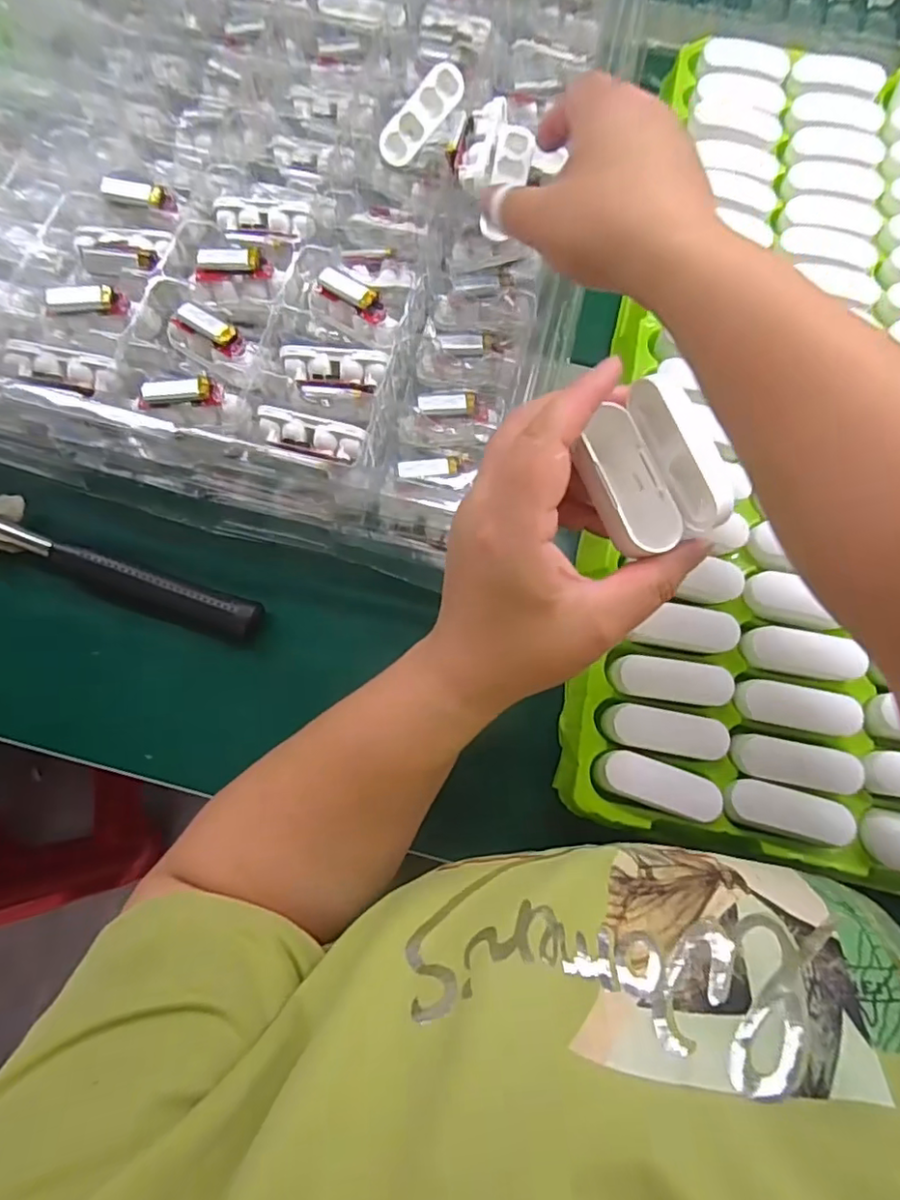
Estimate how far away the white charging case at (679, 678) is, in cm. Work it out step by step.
Opposite edges: (607, 671), (734, 690)
True size: about 7.4 cm
Size in the image = sqrt((734 - 607)^2 + (690 - 671)^2) = 128 px
Focal length: about 590 px
Depth = focal length * true size / size in the image = 590 * 7.4 / 128 = 34.1 cm
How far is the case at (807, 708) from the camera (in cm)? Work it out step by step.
Opposite edges: (734, 697), (863, 720)
True size: about 7.5 cm
Size in the image = sqrt((863 - 734)^2 + (720 - 697)^2) = 131 px
Depth = focal length * true size / size in the image = 590 * 7.5 / 131 = 33.8 cm
